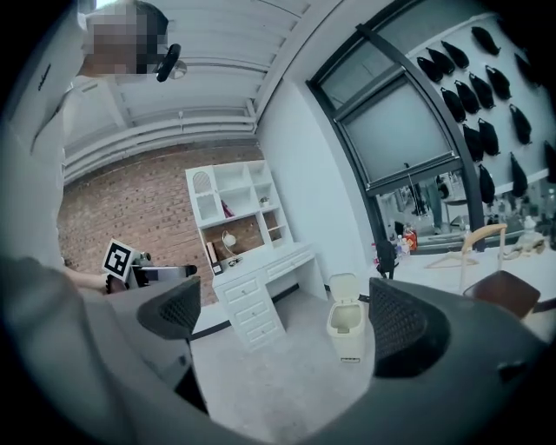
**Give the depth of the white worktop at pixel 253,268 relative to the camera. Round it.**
1.1 metres

